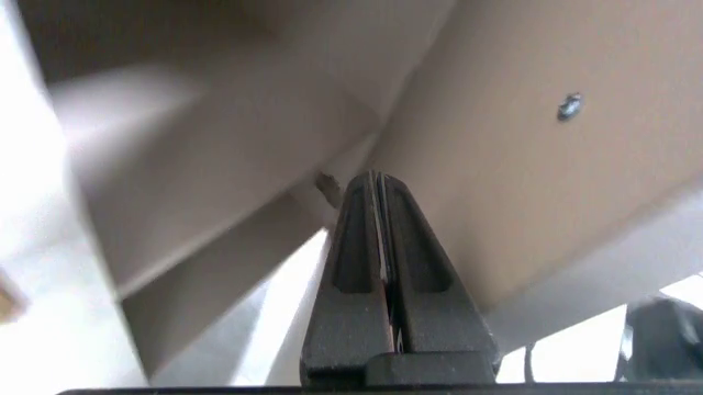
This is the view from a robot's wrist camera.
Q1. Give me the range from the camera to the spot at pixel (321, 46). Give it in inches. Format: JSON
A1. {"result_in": 19.8}

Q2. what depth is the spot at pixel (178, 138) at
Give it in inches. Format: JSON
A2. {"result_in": 14.6}

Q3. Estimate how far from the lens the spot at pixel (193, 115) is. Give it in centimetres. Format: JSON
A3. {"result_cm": 39.8}

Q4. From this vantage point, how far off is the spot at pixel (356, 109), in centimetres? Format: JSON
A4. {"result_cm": 50.3}

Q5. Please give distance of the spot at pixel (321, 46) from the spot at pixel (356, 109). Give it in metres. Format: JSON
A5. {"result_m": 0.102}

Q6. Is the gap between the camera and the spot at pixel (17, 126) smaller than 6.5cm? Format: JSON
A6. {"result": false}

